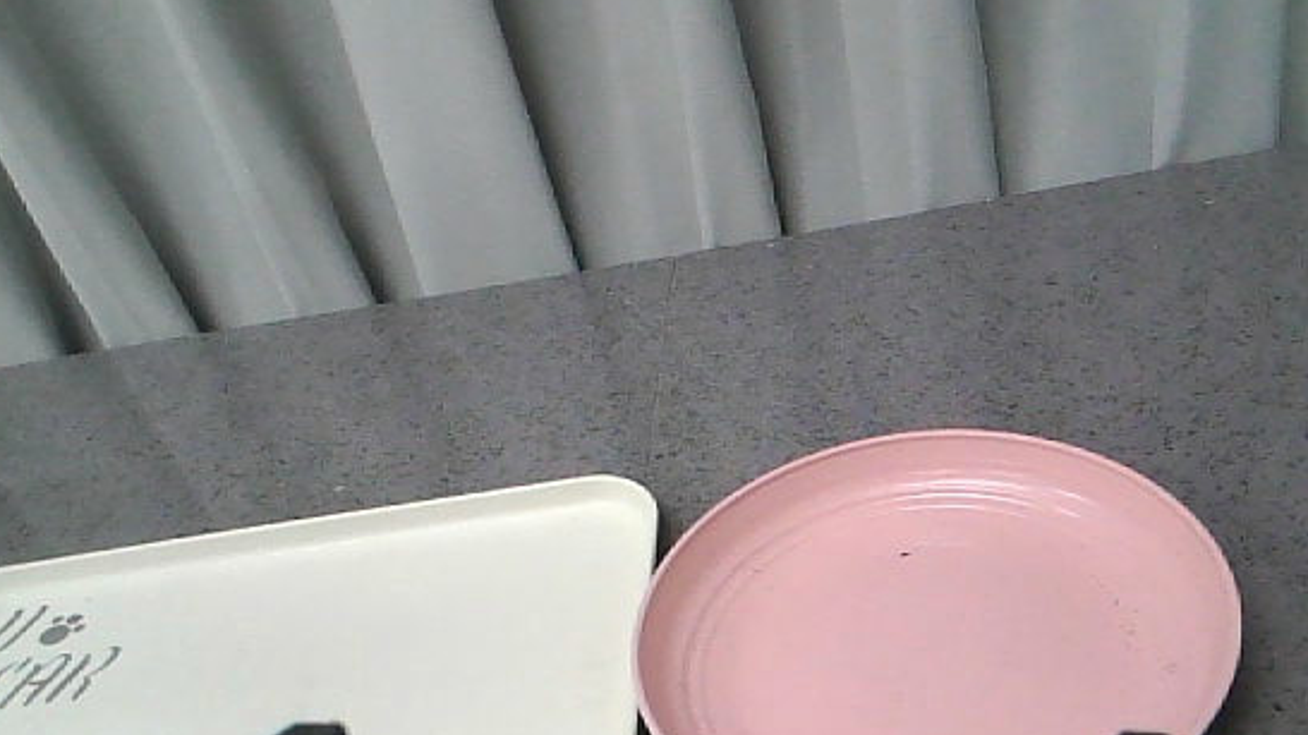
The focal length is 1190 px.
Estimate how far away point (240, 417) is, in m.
0.666
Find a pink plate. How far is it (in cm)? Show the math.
Pixel: (897, 652)
Edge pixels: (638, 646), (1237, 646)
Size in pixels = 1237 − 638 = 599 px
Real size ≈ 19.3 cm
Depth = focal length × real size ÷ size in pixels = 1190 × 19.3 ÷ 599 = 38.3 cm
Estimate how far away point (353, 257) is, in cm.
74.0
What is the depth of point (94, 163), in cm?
70.6
